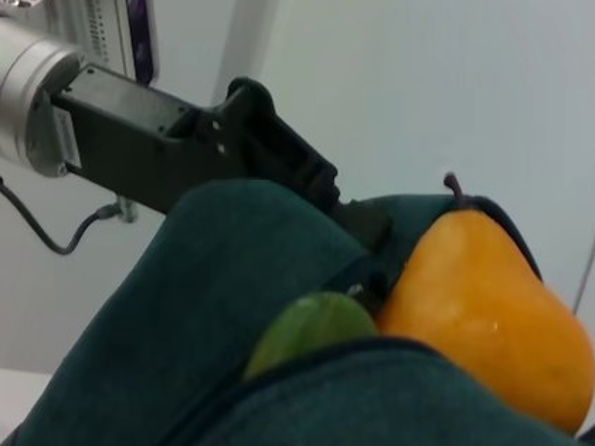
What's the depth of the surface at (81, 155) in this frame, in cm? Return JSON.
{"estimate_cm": 38.2}
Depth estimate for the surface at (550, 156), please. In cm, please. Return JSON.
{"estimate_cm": 62.7}
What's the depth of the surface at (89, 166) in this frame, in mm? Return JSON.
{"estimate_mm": 384}
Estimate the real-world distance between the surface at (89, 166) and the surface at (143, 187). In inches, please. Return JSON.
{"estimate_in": 1.2}
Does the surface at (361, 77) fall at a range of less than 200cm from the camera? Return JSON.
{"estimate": true}
